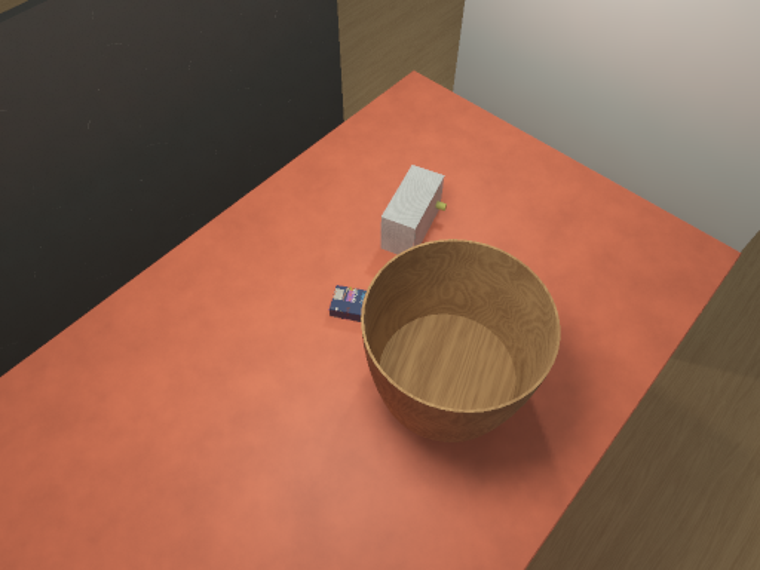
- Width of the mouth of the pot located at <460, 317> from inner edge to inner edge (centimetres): 24.1
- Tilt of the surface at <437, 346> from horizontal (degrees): 0
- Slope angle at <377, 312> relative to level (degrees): 84
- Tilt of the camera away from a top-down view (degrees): 33
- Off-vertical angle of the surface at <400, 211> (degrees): 90
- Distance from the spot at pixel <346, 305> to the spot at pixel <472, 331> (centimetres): 19.9
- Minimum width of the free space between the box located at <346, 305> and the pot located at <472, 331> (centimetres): 3.4
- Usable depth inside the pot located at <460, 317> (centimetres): 16.2
